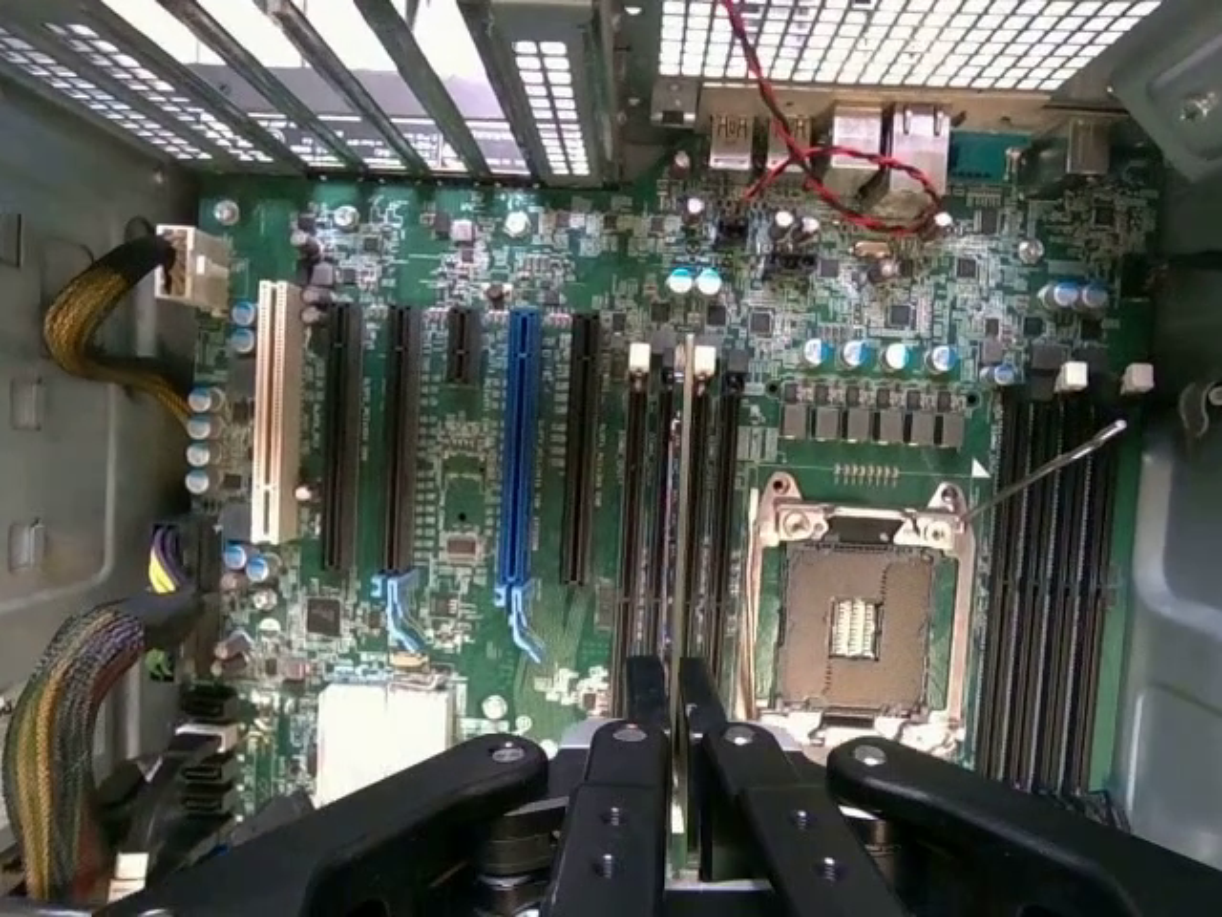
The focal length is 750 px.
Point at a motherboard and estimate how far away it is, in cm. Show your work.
Pixel: (527, 438)
Edges: (187, 481), (1134, 457)
Size in the image = √((1134 - 187)² + (481 - 457)²) = 947 px
Actual size ≈ 31.6 cm
Depth = focal length · actual size / size in the image = 750 · 31.6 / 947 = 25.0 cm
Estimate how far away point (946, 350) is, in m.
0.241
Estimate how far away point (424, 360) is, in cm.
25.5
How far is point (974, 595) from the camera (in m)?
0.252
